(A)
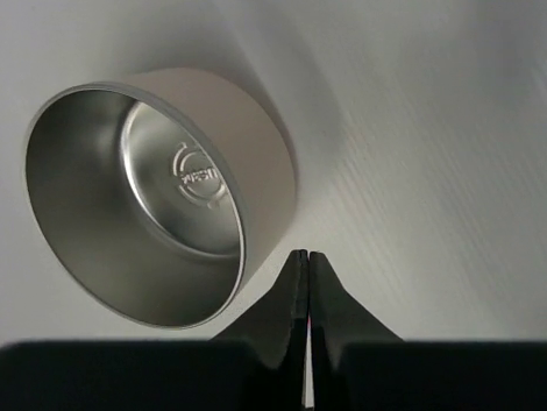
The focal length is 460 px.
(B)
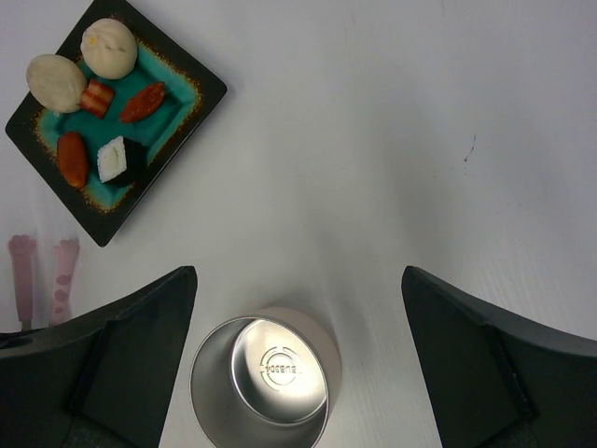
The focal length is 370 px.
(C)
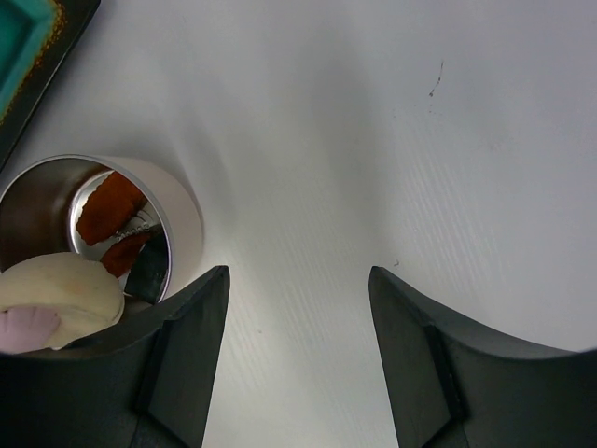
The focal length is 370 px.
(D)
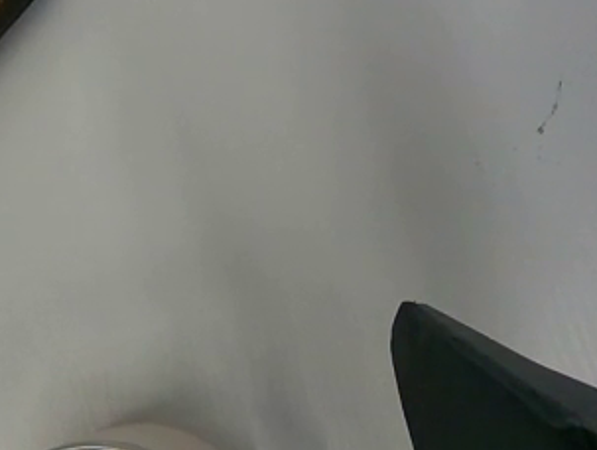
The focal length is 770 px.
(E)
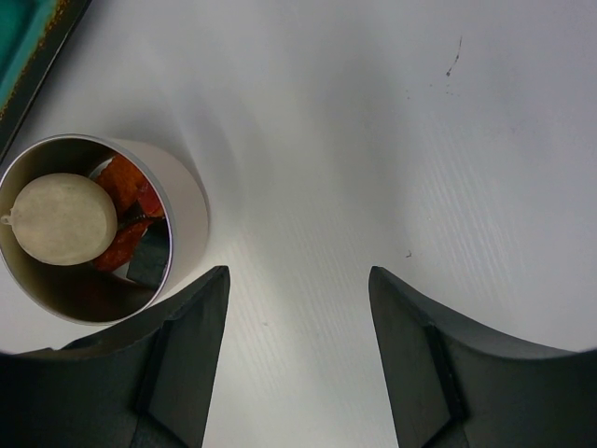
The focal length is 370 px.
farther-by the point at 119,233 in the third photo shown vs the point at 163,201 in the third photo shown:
5.7 centimetres.
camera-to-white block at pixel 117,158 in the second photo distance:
35.6 centimetres.
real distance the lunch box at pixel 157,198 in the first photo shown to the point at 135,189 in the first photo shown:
1.4 centimetres.
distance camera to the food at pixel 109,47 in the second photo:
36.4 centimetres.
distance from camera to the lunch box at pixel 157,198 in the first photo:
27.7 centimetres.
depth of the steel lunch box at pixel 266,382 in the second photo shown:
33.6 centimetres.
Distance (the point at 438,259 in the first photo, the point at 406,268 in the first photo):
1.7 centimetres.
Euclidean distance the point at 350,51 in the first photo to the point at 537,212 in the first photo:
10.9 centimetres.
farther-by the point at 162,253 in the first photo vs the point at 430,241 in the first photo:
4.8 centimetres.
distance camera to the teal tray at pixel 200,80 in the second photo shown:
35.7 centimetres.
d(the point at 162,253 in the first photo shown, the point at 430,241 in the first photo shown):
14.8 centimetres.
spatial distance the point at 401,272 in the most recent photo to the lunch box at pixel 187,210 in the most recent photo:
15.1 centimetres.
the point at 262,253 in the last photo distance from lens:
26.7 centimetres.
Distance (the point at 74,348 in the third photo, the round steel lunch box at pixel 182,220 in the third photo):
17.2 centimetres.
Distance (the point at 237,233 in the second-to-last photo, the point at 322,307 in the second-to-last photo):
4.9 centimetres.
